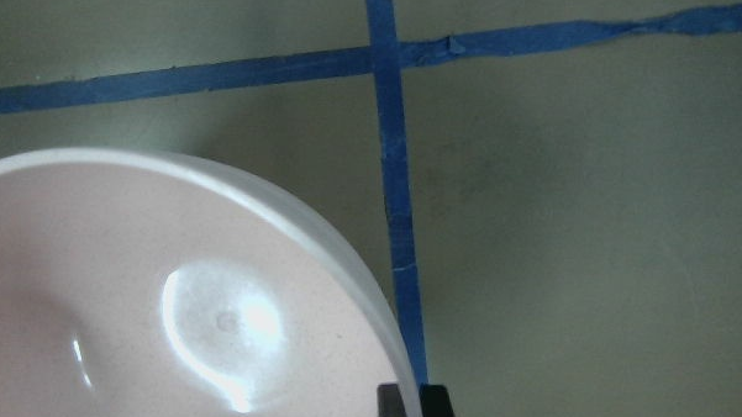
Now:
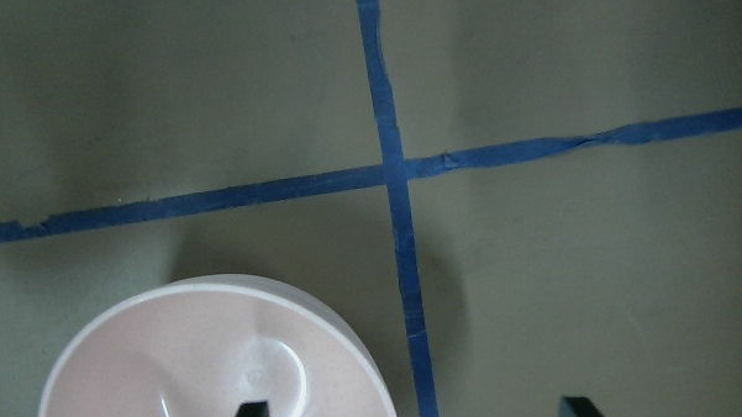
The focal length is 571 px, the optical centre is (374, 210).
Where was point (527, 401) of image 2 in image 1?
[535, 359]
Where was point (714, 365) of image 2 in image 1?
out of view
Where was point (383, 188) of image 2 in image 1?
[369, 77]
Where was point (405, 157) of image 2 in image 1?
[399, 38]
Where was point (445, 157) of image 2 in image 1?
[450, 40]
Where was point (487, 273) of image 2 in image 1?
[495, 195]
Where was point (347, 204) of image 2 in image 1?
[323, 96]
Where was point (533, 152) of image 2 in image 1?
[565, 38]
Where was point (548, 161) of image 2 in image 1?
[584, 51]
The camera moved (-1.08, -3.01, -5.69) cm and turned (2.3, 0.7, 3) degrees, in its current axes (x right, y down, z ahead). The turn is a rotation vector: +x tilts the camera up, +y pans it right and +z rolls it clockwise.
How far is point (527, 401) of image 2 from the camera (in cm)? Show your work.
Match in image 1: (535, 359)
Lens distortion: small
With the camera's turn undone = (535, 359) rotated by (-2.3, -0.7, -3) degrees = (537, 375)
Shift in y = 375 - 401 = -26 px
Pixels from centre = 375 - 210 = 165 px
Depth = (focal length * move down - pixels from centre * move ahead) / shift = (571 * (-3.01) - 165 * (-5.69)) / (-26) = (-1718.71 - (-938.85)) / (-26) = -779.86 / (-26) = 30.0 cm
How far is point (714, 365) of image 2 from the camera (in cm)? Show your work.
Match in image 1: out of view, so can't triangulate
Depth by eye: about 28.5 cm
